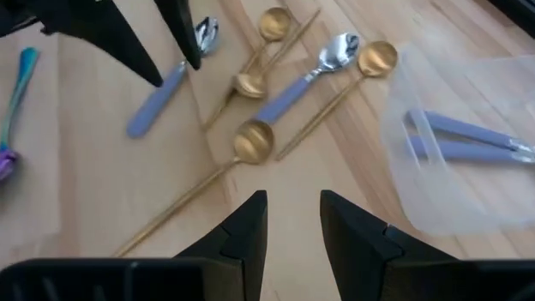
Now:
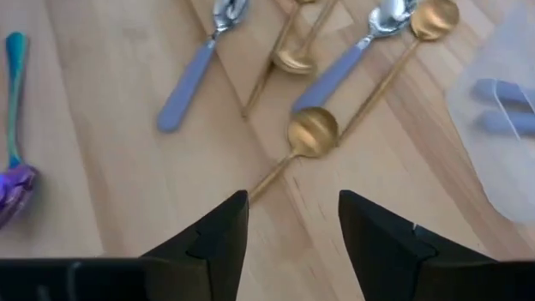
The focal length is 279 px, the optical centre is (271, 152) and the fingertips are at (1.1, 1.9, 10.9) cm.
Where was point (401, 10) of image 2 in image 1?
[343, 51]
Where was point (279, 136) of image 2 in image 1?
[228, 146]
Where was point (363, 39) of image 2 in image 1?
[311, 72]
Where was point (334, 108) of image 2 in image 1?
[281, 127]
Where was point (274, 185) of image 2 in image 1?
[214, 185]
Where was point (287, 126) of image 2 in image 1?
[234, 137]
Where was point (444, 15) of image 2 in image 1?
[385, 56]
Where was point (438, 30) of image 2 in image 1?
[380, 69]
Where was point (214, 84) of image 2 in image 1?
[181, 102]
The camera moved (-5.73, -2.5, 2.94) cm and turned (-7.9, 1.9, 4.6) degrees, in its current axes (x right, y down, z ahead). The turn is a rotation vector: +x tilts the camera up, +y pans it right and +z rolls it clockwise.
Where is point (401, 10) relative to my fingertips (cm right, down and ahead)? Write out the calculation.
In image 1: (343, 51)
Lens distortion: small
Without the rotation = (343, 51) rotated by (7.9, -1.9, -4.6) degrees = (327, 0)
Shift in x = 327 - 401 = -74 px
Pixels from centre = 327 - 271 = 56 px
Depth = (focal length * move right - pixels from centre * move ahead) / shift = (279 * (-5.73) - 56 * 2.94) / (-74) = (-1598.67 - 164.64) / (-74) = -1763.31 / (-74) = 23.8 cm
Right of the camera: about 11.2 cm
Down from the camera: about -12.3 cm
From the fingertips = (right, down, depth) - fingertips = (11.2, -12.3, 23.8) - (1.1, 1.9, 10.9) = (10.1, -14.2, 12.9) cm
Would the fingertips close on that exact spot? no
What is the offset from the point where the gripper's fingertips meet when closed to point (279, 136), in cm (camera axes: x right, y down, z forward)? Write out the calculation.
In image 1: (228, 146)
Lens distortion: small
Without the rotation = (228, 146) rotated by (7.9, -1.9, -4.6) degrees = (216, 111)
Shift in x = 216 - 279 = -63 px
Pixels from centre = 216 - 271 = -55 px
Depth = (focal length * move right - pixels from centre * move ahead) / shift = (279 * (-5.73) - (-55) * 2.94) / (-63) = (-1598.67 - (-161.7)) / (-63) = -1436.97 / (-63) = 22.8 cm
Right of the camera = (x - centre x) * depth / focal length = (279 - 271) * 22.8 / 279 = 0.7 cm
Down from the camera = (y - centre y) * depth / focal length = (136 - 152) * 22.8 / 279 = -1.3 cm
From the fingertips = (right, down, depth) - fingertips = (0.7, -1.3, 22.8) - (1.1, 1.9, 10.9) = (-0.4, -3.2, 11.9) cm
Would the fingertips close on that exact spot? no
